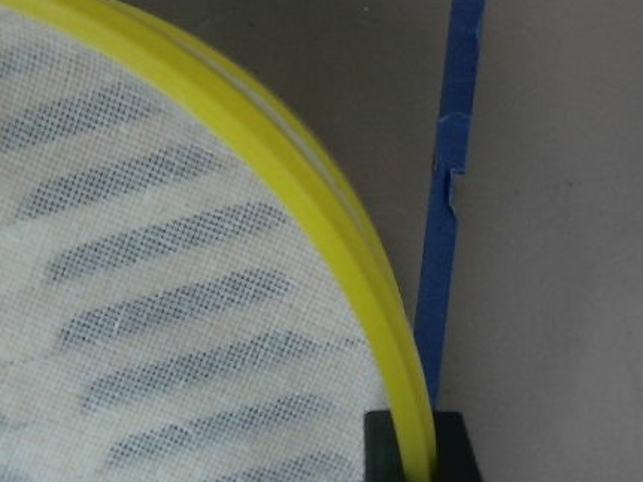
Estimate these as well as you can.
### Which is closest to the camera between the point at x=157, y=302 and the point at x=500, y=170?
Looks like the point at x=157, y=302.

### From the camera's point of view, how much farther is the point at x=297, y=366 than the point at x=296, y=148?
Roughly 3.2 cm.

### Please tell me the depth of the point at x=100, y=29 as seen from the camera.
The depth is 11.9 cm.

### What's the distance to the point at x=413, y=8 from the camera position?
20.1 cm from the camera.

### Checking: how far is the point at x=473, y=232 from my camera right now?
About 21.3 cm from the camera.

